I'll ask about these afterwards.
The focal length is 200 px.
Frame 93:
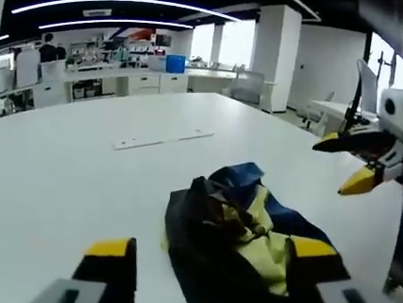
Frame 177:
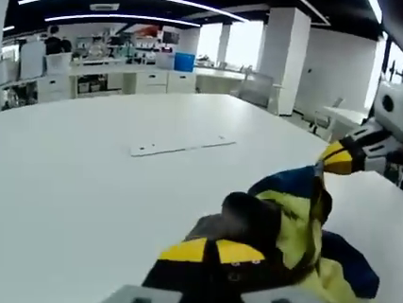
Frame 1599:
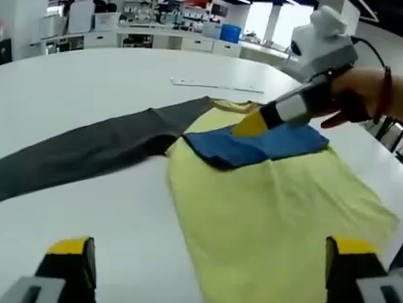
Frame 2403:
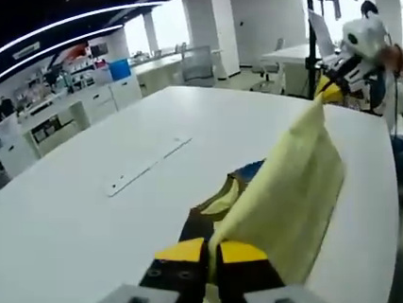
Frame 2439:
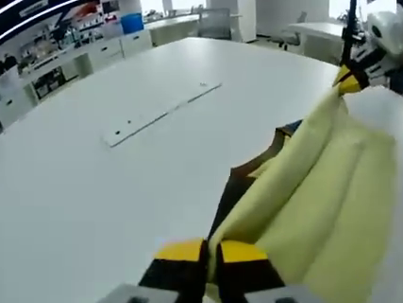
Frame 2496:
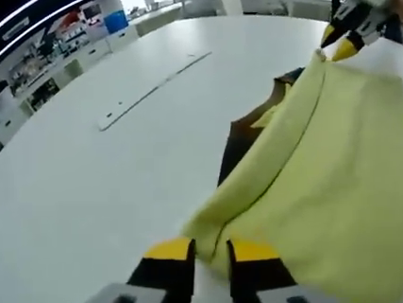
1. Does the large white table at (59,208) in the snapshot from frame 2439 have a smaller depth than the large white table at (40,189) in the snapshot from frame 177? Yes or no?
yes
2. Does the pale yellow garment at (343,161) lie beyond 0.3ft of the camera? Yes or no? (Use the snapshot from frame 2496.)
yes
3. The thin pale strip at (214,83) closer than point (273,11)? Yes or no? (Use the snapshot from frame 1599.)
yes
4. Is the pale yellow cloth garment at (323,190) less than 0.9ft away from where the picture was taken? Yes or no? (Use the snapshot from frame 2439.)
yes
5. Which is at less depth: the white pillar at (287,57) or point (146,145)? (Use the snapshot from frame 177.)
point (146,145)
